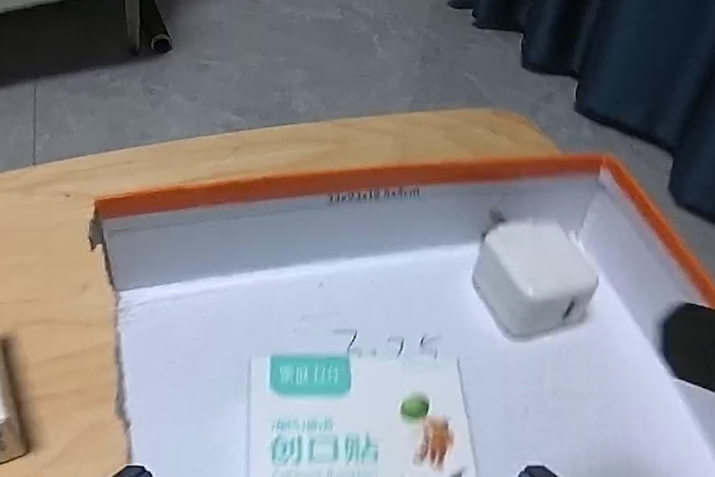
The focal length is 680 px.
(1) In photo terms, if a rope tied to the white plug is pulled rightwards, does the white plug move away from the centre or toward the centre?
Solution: Away from the centre.
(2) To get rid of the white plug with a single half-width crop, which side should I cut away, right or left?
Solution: Right.
